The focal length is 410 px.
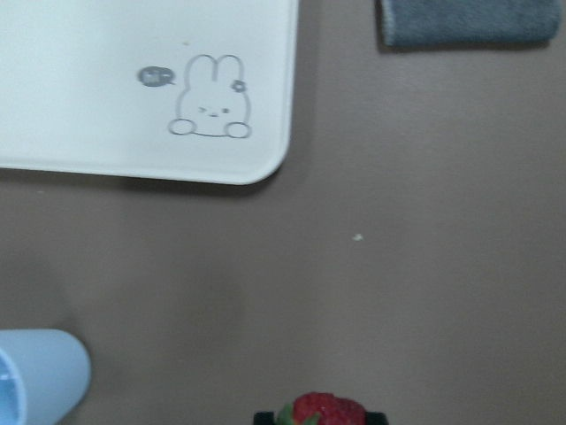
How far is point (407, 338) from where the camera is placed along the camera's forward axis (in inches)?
10.77

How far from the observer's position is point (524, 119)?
0.941 feet

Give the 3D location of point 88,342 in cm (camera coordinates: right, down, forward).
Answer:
(-13.7, 9.2, 28.7)

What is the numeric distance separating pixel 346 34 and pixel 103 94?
0.188 metres

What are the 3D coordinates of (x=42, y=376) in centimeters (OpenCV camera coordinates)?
(-13.1, 9.0, 22.2)

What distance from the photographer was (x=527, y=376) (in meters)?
0.265

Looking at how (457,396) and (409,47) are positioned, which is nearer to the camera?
(457,396)

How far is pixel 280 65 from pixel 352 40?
5.6cm

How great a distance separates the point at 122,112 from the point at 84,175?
0.179ft

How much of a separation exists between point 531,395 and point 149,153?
1.009ft

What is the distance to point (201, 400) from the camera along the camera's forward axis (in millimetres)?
277

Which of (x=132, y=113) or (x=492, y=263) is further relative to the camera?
(x=132, y=113)

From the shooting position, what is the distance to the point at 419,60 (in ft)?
0.976

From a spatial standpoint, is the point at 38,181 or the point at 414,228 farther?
the point at 38,181

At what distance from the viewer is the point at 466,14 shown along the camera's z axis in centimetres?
28.7

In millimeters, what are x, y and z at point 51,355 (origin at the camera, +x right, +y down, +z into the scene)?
(-137, 85, 240)

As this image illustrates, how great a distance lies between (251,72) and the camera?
303 millimetres

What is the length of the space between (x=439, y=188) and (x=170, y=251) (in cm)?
19.4

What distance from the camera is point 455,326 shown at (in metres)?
0.272

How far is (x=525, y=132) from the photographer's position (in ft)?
0.937

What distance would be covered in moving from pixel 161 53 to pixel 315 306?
21.9cm
